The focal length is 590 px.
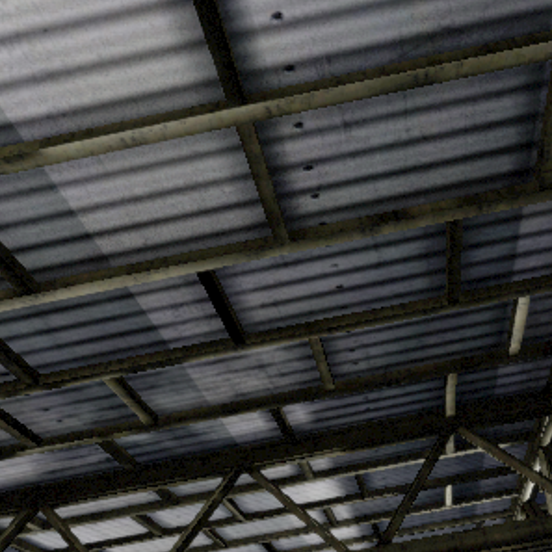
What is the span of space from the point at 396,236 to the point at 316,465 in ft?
11.7

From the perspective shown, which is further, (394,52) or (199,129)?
(199,129)

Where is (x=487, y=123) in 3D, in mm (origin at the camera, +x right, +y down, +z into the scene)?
(1019, -738, 2730)

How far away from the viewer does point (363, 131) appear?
271 cm

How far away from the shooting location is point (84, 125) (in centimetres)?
256

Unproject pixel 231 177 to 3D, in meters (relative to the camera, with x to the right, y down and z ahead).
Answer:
(-0.21, -0.49, 2.89)

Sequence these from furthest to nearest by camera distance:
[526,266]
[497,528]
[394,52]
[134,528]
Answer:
[134,528] → [497,528] → [526,266] → [394,52]

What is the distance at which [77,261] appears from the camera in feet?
10.8

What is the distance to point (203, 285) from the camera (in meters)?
3.46

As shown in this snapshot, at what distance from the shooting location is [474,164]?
2.95 metres

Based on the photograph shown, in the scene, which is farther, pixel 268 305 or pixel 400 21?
pixel 268 305

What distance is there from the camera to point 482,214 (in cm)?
328

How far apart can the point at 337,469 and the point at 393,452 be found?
60 cm

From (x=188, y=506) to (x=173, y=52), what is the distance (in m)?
5.62

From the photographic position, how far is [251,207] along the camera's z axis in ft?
10.1

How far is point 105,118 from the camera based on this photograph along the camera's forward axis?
8.33ft

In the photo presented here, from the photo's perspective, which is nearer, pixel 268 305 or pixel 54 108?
pixel 54 108

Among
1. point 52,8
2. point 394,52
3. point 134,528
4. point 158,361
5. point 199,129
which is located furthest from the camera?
point 134,528

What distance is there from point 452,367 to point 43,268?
3.02 meters

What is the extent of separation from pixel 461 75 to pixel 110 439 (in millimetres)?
3982

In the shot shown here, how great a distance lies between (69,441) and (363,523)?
4314mm

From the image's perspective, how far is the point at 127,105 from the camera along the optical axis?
8.17ft

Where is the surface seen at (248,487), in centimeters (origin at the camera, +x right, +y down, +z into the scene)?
(-26, 211, 643)
